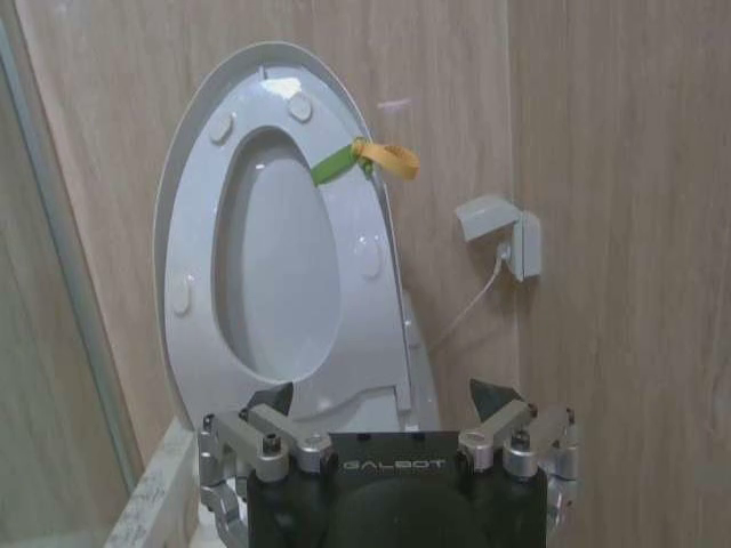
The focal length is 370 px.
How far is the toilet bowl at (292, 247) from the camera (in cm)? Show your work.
Real size ~ 37.1 cm
Edge pixels: (155, 277), (391, 227)
Size in pixels = sqrt((391 - 155)**2 + (277 - 227)**2) = 241 px
Distance from the camera = focal length * real size / size in pixels = 370 * 37.1 / 241 = 57.0 cm
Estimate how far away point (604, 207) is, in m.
0.52
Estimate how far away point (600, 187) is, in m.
0.53
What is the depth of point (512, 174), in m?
0.86
